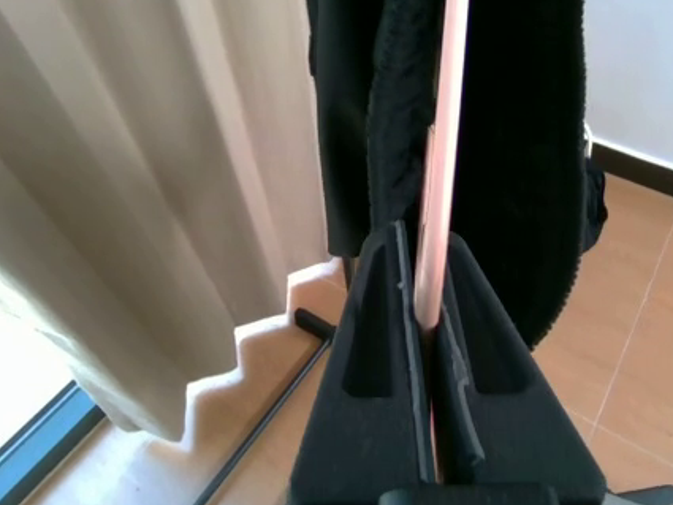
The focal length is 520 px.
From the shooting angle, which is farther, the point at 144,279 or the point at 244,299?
the point at 244,299

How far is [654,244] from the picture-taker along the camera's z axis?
135.0 centimetres

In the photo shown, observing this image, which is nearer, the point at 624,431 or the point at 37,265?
the point at 37,265

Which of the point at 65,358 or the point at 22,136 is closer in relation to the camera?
the point at 22,136

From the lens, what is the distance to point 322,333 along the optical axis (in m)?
1.288

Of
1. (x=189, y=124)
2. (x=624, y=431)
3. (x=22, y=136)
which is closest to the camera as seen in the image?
(x=22, y=136)

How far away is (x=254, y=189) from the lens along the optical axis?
1.070 metres

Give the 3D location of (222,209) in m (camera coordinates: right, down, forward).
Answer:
(-0.215, -0.082, 1.012)

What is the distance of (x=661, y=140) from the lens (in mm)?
1358

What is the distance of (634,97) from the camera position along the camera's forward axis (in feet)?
4.369

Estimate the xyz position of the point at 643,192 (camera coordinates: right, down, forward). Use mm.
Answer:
(912, -180, 1471)

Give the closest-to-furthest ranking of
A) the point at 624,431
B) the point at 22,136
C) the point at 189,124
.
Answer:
1. the point at 22,136
2. the point at 189,124
3. the point at 624,431

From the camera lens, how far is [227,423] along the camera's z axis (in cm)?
119.5

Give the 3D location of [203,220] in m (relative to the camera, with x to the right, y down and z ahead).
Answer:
(-0.254, -0.061, 1.024)

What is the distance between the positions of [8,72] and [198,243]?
0.488m

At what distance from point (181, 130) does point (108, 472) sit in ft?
2.555

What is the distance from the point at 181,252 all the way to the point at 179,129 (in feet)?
0.848

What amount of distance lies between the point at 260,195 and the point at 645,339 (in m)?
0.964

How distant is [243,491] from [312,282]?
0.546m

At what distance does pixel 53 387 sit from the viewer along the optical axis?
1.221 m

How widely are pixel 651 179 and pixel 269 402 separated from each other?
1226mm

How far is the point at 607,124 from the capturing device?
1.430 meters

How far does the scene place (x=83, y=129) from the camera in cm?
70.9
